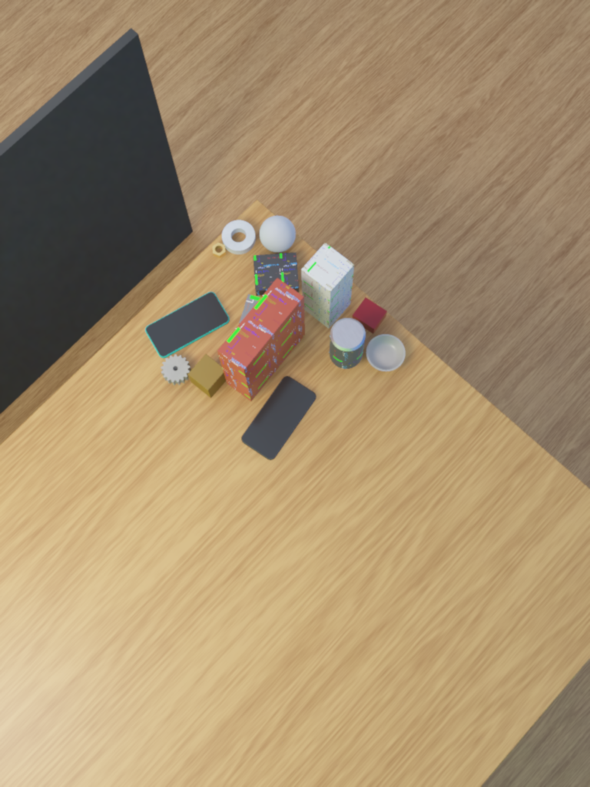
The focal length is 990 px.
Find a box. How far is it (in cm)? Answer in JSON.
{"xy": [274, 270], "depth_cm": 199.1}
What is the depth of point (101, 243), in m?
2.362
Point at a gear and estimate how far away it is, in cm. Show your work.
Pixel: (174, 373)
Edge pixels: (164, 379), (186, 361)
Apparent size = sqrt((186 - 164)**2 + (379 - 361)**2) = 28 px
Physical size ~ 5.6 cm
Depth = focal length * physical size / apparent size = 990 * 5.6 / 28 = 198.0 cm
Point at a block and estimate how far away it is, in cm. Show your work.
Pixel: (207, 376)
Edge pixels: (196, 365), (220, 386)
Apparent size = sqrt((220 - 196)**2 + (386 - 365)**2) = 32 px
Physical size ~ 6.4 cm
Depth = focal length * physical size / apparent size = 990 * 6.4 / 32 = 198.0 cm
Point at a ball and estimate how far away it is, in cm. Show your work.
Pixel: (277, 234)
Edge pixels: (260, 234), (295, 234)
Apparent size = 295 - 260 = 35 px
Physical size ~ 7.1 cm
Depth = focal length * physical size / apparent size = 990 * 7.1 / 35 = 200.8 cm
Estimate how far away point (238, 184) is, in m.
2.769
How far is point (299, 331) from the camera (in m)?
1.919
